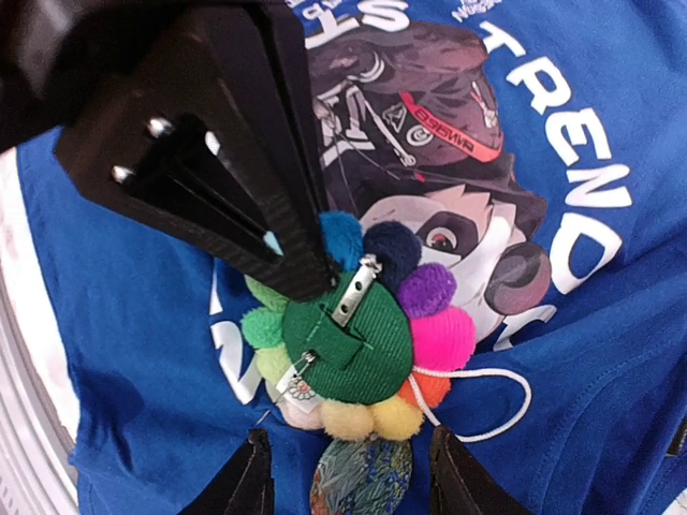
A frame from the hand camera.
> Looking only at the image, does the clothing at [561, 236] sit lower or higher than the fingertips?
Higher.
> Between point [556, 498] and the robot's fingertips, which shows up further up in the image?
The robot's fingertips.
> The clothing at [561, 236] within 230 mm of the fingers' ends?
Yes.
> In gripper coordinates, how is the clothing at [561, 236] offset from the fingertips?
Right by 83 mm; up by 42 mm; forward by 53 mm.
